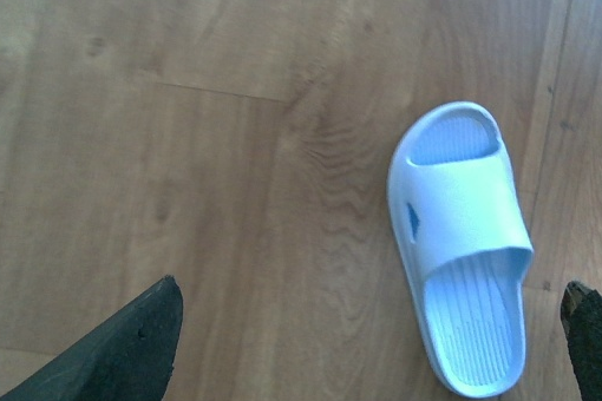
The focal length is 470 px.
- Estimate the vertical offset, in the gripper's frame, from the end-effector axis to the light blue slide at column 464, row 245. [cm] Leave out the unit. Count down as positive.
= +13.4
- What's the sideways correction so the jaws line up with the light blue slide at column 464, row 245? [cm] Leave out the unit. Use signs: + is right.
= +9.2
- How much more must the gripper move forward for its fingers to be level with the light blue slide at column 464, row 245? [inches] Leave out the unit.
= 7.8
